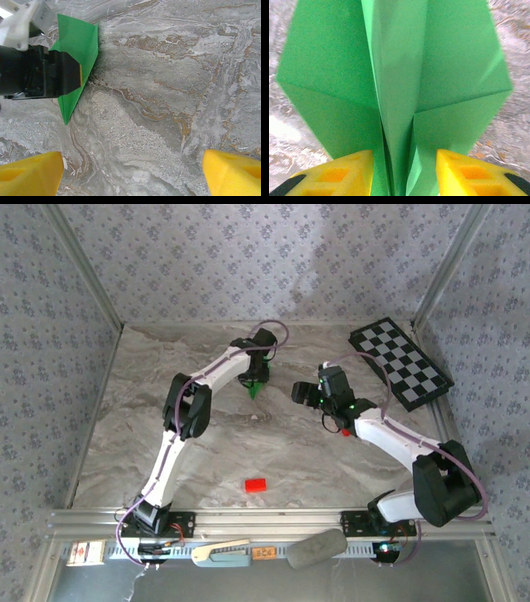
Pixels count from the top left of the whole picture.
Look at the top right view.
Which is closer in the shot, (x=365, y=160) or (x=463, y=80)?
(x=365, y=160)

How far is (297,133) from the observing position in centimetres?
11.1

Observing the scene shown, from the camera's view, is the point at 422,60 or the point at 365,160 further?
the point at 422,60

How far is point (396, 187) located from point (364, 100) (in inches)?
2.23

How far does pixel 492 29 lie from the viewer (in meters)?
0.10

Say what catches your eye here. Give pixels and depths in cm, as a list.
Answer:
- pointed green paper plane (399, 81): 8.3 cm

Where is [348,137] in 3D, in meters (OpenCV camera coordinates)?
(-0.030, 0.022, 0.089)

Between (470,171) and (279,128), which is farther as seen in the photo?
(279,128)

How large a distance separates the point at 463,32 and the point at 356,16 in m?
0.06

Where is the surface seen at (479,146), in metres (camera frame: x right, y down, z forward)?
(0.053, 0.033, 0.109)

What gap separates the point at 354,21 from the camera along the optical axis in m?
0.09

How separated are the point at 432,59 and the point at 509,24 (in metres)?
0.05

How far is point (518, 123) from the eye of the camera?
0.11 m

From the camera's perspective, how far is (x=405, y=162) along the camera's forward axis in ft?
0.32

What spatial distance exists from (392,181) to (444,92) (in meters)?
0.06

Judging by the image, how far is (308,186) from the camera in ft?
0.19

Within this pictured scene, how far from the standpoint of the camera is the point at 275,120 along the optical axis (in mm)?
110

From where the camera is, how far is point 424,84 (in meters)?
0.10
